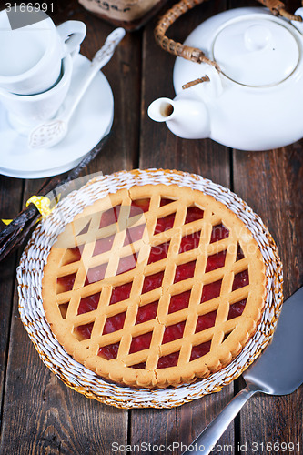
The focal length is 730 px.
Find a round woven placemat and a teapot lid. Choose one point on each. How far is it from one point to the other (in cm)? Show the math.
Round woven placemat: at (81, 371), depth ≈ 68.9 cm
Teapot lid: at (256, 51), depth ≈ 68.7 cm
Offset in the image plane ≈ 34.5 cm
Depth offset = 68.9 - 68.7 = 0.2 cm
Distance = √(offset in the image plane² + depth offset²) = √(34.5² + 0.2²) = 34.5 cm
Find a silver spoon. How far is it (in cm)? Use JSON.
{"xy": [62, 122], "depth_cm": 74.5}
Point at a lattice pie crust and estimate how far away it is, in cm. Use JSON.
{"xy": [155, 286], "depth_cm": 70.8}
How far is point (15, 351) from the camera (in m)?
0.729
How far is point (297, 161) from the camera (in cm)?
79.4
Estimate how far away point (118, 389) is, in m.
0.682
